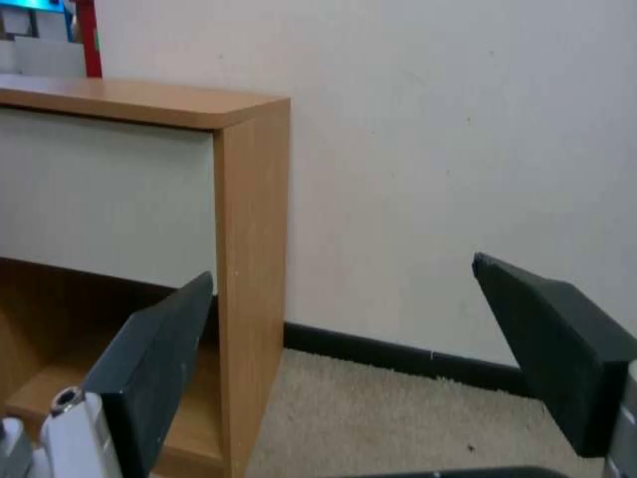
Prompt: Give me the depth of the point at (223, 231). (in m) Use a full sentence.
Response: The estimated depth of the point at (223, 231) from the camera is 0.392 m.

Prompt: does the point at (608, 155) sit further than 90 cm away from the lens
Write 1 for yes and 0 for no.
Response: 0

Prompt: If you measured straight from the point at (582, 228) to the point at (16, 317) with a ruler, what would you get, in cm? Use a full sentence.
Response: The distance separating the point at (582, 228) and the point at (16, 317) is roughly 105.7 cm.

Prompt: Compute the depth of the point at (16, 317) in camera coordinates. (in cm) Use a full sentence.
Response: The estimated depth of the point at (16, 317) from the camera is 52.9 cm.

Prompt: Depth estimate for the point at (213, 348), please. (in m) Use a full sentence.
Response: In this image, the depth of the point at (213, 348) is roughly 0.677 m.

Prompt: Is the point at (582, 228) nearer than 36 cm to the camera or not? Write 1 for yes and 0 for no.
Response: 0

